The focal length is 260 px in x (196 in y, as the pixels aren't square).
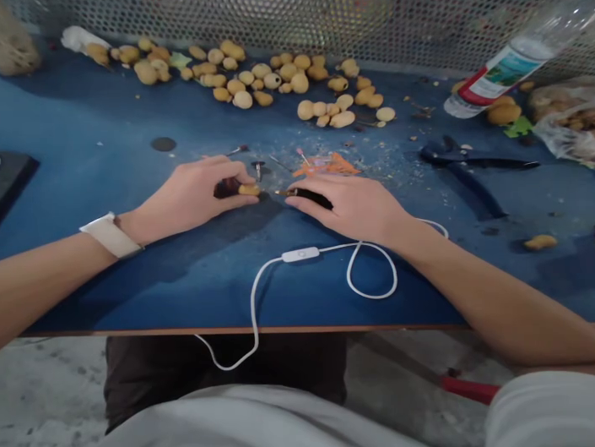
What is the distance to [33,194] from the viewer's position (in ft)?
0.90

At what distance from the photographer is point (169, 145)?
0.34 m

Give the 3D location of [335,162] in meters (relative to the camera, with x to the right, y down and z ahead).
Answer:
(0.051, -0.117, 0.393)

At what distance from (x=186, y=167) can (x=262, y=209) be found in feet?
0.37

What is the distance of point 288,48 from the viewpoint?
0.46 m

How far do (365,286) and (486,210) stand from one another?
25.2 centimetres

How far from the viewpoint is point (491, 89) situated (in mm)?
448

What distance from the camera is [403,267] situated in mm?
337

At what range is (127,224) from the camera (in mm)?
230

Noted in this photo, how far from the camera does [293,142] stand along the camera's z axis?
397 millimetres

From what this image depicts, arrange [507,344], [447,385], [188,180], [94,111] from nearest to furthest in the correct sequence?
[188,180]
[507,344]
[94,111]
[447,385]

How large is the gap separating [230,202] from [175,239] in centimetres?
8.5

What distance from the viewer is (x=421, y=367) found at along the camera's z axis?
1.12 metres

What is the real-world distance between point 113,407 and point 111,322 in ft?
1.14

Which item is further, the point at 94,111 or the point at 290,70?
the point at 290,70

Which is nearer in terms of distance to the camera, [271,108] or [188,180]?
[188,180]

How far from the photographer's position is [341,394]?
519mm

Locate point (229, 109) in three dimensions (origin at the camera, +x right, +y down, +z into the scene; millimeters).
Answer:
(-107, -234, 403)

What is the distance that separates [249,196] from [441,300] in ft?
0.92

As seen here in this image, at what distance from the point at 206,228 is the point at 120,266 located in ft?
0.35

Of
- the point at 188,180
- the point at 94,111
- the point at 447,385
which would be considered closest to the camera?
the point at 188,180

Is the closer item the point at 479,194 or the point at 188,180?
the point at 188,180

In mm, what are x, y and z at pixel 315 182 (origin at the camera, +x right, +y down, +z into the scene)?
(19, -61, 304)
